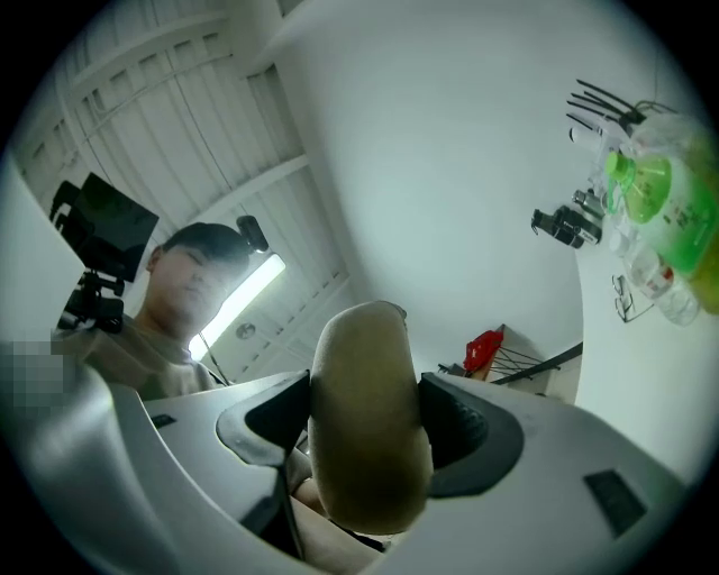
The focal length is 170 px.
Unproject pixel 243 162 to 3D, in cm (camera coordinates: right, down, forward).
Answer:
(-100.0, -108.0, 103.3)

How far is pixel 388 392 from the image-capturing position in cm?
7.5

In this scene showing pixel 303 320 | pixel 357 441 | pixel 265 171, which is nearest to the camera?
pixel 357 441

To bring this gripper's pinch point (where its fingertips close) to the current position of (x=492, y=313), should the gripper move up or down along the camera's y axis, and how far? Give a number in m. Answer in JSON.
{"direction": "down", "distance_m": 0.139}

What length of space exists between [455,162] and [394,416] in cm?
106.3

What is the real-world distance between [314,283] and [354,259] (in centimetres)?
69.4

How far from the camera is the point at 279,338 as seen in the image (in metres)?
2.215

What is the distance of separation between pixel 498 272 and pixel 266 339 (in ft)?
8.589

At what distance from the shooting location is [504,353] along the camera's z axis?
134.6cm

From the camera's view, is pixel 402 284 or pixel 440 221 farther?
pixel 402 284

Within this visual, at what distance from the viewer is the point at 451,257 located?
1173 millimetres

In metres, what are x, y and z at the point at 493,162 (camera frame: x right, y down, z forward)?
(0.618, -0.612, 0.564)

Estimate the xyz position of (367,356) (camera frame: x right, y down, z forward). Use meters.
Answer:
(0.003, 0.034, 0.084)

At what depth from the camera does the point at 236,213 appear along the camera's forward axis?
1211 millimetres

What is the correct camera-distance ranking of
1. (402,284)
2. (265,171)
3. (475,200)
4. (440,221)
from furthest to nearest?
1. (402,284)
2. (265,171)
3. (440,221)
4. (475,200)

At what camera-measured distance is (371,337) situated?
0.296ft

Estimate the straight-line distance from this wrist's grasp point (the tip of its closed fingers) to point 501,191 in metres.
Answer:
1.045

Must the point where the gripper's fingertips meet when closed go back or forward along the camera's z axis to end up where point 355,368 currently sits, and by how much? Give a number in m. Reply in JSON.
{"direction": "back", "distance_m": 0.026}

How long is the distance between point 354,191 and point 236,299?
4.362 ft

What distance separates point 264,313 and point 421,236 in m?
1.945

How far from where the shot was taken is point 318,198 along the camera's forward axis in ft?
5.767

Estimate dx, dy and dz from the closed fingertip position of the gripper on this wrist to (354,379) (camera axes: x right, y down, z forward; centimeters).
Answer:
(0.3, -1.0, -2.9)

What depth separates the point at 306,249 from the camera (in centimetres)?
199.0

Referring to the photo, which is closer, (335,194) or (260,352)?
(335,194)

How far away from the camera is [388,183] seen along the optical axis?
1.057 metres

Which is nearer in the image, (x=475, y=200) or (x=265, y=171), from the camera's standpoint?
(x=475, y=200)

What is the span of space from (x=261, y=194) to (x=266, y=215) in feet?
0.662
